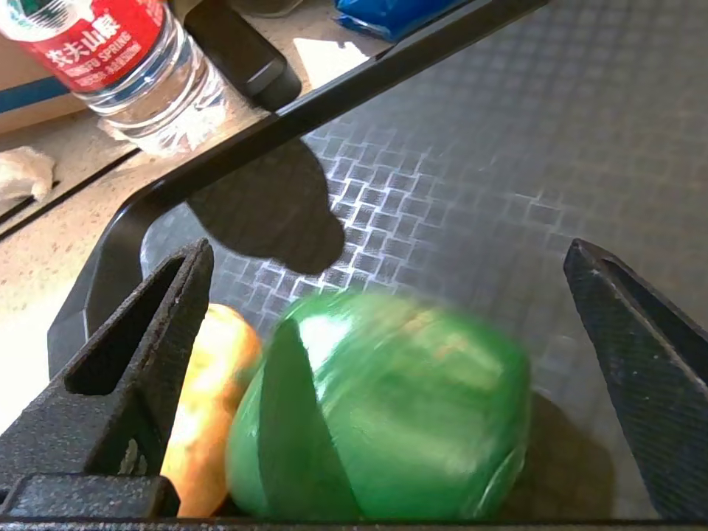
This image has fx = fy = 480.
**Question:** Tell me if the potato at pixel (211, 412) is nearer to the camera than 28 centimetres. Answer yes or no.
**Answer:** yes

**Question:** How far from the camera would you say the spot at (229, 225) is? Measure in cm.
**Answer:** 24.2 centimetres, roughly.

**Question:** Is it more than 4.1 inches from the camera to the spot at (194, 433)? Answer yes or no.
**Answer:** yes

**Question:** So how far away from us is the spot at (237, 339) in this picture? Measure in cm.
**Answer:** 16.8 centimetres from the camera.

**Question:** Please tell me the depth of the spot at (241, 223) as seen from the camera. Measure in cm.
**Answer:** Maybe 24.0 centimetres.

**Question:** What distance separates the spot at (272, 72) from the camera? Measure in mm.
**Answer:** Roughly 254 millimetres.

